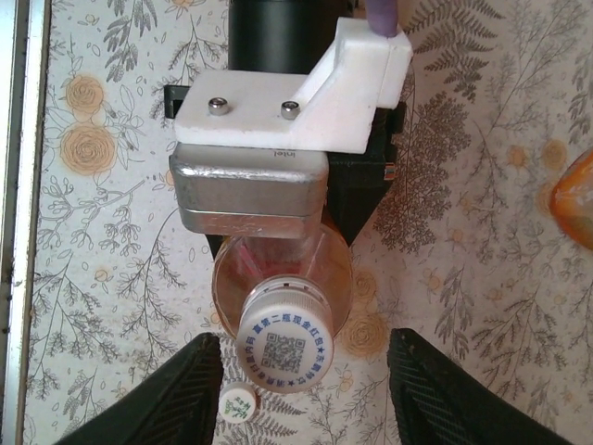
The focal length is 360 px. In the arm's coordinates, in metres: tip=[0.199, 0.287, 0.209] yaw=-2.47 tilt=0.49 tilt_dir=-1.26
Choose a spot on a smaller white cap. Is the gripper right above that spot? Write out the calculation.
Smaller white cap: at (238, 404)
Where the gripper would land: (299, 337)
Gap right in the picture: about -0.018 m
Gap up in the picture: about -0.117 m
Picture right, in the arm's axes = (cos(yaw), sin(yaw)) = (cos(-2.47), sin(-2.47)) = (-0.783, -0.622)
Picture up, in the arm's axes = (-sin(yaw), cos(yaw)) = (0.622, -0.783)
Move = gap right * picture right + gap up * picture up = -0.018 * (-0.783, -0.622) + (-0.117) * (0.622, -0.783) = (-0.059, 0.103) m
New position = tip + move = (0.199, 0.287) + (-0.059, 0.103) = (0.140, 0.390) m
Length of the move = sqrt((-0.059)^2 + 0.103^2) = 0.119 m
Lined up (within 0.02 m)? 0.119 >= 0.02, so no
